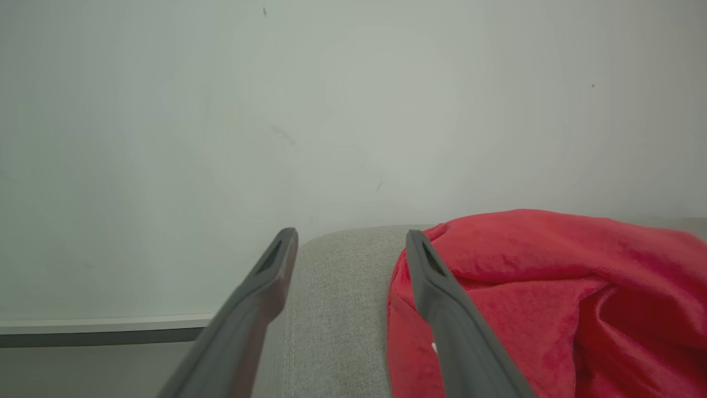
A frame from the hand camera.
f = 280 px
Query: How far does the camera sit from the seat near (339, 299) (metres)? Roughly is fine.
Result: Roughly 0.24 m from the viewpoint.
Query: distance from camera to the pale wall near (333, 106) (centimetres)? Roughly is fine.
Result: Close to 43 cm.
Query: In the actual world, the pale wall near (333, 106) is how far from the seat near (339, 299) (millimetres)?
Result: It comes to 302 mm.
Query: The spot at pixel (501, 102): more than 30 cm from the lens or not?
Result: Yep
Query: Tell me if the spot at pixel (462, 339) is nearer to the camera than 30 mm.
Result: Nope
